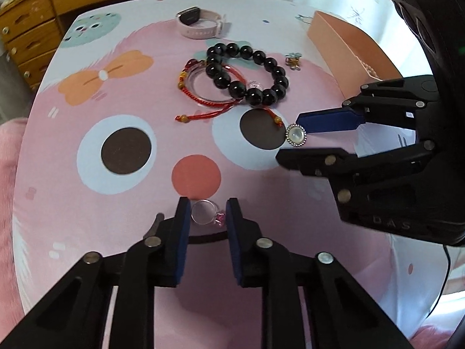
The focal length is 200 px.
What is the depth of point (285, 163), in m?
0.14
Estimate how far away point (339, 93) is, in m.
0.20
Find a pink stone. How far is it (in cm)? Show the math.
Pixel: (204, 212)
Opposite edges: (207, 225), (208, 200)
Size in the image = sqrt((208 - 207)^2 + (225 - 200)^2) = 25 px
Physical size: about 1.6 cm
Depth = focal length * physical size / size in the image = 200 * 1.6 / 25 = 12.8 cm
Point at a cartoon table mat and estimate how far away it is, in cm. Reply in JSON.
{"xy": [127, 102], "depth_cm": 16.9}
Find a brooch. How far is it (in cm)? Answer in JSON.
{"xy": [296, 135], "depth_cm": 16.0}
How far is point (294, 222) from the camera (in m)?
0.13
